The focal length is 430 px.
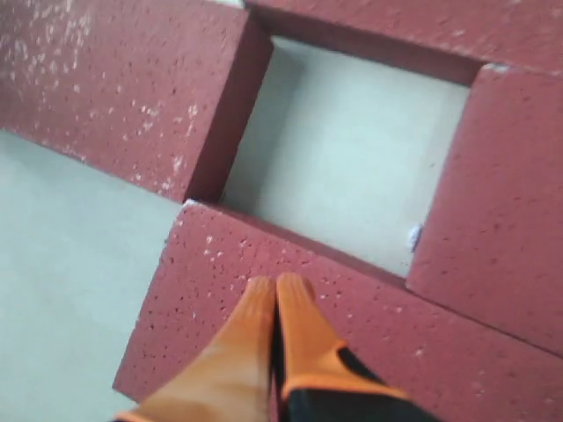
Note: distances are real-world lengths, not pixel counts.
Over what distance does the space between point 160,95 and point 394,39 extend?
133 mm

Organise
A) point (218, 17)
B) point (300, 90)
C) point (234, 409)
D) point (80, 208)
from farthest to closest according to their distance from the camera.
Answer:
point (80, 208)
point (300, 90)
point (218, 17)
point (234, 409)

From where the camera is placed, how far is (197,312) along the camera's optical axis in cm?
23.6

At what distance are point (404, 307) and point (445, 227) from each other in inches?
1.69

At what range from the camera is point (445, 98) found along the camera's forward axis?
251mm

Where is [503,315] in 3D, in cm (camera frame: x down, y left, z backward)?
(5.5, -10.0, -19.7)

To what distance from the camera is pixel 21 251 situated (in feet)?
1.092

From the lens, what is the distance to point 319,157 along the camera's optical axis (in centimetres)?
26.9

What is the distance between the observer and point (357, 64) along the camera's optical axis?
267 millimetres

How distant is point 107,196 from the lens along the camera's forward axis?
1.034 ft

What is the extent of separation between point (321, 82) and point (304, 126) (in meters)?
0.029

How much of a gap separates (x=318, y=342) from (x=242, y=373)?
18mm

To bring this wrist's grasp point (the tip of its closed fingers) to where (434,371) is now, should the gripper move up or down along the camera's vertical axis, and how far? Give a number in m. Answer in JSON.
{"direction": "down", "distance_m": 0.051}

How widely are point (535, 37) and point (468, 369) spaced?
15.6 centimetres

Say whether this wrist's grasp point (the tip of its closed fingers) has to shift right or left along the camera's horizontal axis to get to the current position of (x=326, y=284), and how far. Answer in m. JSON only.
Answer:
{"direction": "right", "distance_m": 0.024}

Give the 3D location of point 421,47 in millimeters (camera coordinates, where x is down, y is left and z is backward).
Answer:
(-73, -71, -220)

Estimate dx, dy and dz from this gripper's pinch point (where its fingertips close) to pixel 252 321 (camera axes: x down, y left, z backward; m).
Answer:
(-0.005, 0.005, 0.030)

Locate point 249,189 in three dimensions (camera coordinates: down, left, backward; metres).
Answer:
(-0.002, 0.020, -0.281)

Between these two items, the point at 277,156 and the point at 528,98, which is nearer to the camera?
the point at 528,98

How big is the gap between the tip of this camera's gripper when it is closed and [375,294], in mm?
105

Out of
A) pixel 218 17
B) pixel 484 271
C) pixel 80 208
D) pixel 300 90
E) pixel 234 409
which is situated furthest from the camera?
pixel 80 208

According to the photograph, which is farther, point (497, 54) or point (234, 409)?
point (497, 54)

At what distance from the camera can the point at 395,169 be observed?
257 mm

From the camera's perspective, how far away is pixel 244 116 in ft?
0.907

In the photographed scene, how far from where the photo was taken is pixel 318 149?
27.0 cm

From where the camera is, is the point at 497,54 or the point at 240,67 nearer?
the point at 497,54

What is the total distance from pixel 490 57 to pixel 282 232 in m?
0.139
